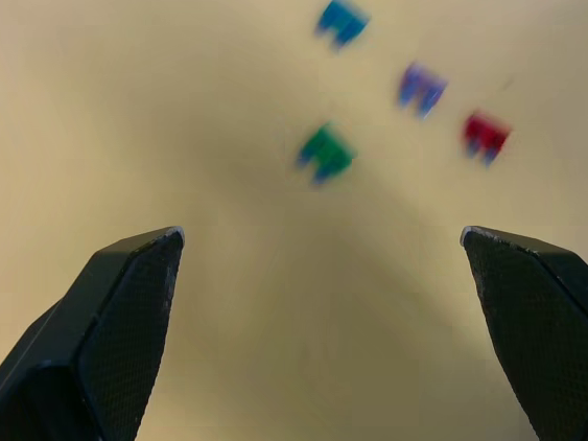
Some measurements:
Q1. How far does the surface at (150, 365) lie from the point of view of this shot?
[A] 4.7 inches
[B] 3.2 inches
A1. B

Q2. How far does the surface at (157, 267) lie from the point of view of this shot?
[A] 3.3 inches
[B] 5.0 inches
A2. A

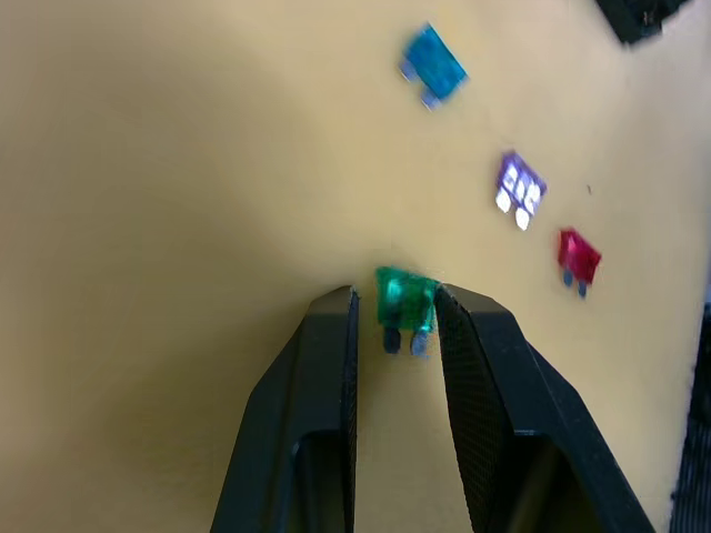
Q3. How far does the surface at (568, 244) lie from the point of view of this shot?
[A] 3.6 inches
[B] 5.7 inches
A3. B

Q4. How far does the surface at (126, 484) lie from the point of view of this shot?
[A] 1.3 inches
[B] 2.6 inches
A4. B

